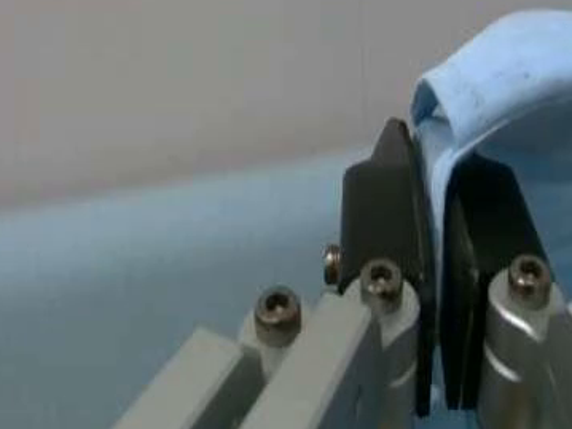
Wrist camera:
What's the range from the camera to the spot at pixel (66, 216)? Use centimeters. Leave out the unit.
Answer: 64
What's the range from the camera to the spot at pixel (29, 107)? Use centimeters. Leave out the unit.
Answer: 61
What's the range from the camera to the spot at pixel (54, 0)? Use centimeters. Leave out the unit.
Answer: 58
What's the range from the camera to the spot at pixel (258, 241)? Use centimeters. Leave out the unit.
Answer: 61
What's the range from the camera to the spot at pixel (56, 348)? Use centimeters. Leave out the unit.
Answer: 62
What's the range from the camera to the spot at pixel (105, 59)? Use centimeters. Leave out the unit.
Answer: 59
